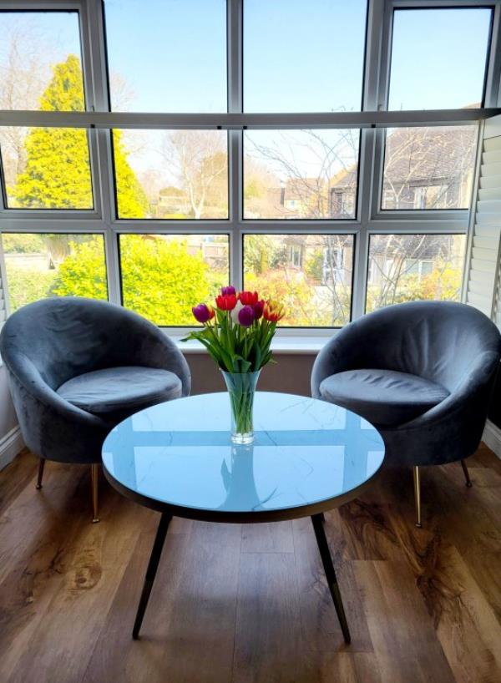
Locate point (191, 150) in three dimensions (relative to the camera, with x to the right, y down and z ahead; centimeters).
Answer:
(-34, -111, 275)

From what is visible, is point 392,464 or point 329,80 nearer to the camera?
point 392,464

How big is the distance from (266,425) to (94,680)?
0.86 meters

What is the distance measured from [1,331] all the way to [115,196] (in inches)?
45.1

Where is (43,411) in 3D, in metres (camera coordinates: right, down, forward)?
(-0.81, 0.27, 1.85)

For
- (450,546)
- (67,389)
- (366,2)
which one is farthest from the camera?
(366,2)

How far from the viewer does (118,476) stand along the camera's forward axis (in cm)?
129

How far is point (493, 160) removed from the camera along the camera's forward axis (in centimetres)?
243

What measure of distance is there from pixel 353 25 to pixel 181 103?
3.41 feet

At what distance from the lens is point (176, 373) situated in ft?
7.70

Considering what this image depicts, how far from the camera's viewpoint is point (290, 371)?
278cm

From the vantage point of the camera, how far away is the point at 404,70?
264 cm

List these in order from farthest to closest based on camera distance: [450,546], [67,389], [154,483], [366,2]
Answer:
[366,2]
[67,389]
[450,546]
[154,483]

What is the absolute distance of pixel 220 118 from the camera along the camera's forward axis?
2596 mm

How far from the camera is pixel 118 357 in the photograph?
2424 mm

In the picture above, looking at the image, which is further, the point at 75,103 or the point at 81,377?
the point at 75,103

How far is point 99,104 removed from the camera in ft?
8.72

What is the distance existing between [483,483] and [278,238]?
5.60 feet

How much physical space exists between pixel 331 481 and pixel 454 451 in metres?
0.84

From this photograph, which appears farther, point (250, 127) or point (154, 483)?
point (250, 127)

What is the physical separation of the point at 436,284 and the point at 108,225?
6.56ft

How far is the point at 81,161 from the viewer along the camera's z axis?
2.76m

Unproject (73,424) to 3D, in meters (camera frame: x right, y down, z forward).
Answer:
(-0.69, 0.33, 1.86)
